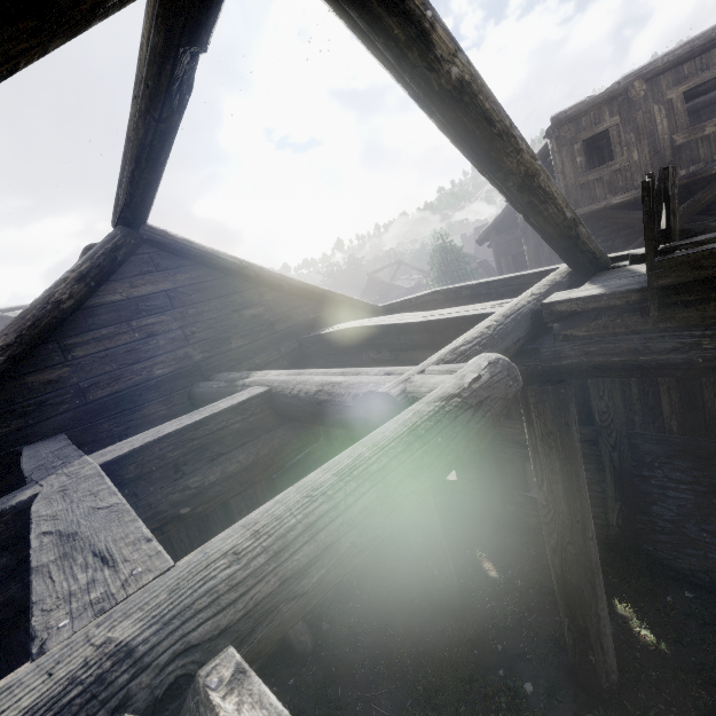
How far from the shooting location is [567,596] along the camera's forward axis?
478cm

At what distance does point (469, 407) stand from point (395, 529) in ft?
27.1

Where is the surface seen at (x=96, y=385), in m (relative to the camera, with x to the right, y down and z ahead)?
(-3.50, 0.37, 4.93)

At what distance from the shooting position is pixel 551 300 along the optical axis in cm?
355

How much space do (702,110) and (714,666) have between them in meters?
20.4

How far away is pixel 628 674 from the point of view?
517 cm

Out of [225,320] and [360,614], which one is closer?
[225,320]

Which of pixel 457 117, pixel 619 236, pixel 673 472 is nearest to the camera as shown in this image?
pixel 457 117

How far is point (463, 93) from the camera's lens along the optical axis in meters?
2.69

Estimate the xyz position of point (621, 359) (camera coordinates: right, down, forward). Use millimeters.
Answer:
(2335, 12, 3237)

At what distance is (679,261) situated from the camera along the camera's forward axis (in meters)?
2.68

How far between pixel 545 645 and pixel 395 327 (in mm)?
5642

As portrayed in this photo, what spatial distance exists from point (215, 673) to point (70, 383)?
17.0ft

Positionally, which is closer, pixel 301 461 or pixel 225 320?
pixel 225 320

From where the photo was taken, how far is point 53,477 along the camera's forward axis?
2693 mm

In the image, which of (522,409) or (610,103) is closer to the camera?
(522,409)

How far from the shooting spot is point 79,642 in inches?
39.4

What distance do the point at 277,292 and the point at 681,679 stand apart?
835 cm

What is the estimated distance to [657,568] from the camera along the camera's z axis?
6.51 metres

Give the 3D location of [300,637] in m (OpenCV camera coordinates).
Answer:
(-1.03, 5.04, 6.65)

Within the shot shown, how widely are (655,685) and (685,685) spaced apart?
36 centimetres

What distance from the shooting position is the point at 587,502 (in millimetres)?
4312

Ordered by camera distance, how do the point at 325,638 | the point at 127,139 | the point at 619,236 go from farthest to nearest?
the point at 619,236
the point at 325,638
the point at 127,139
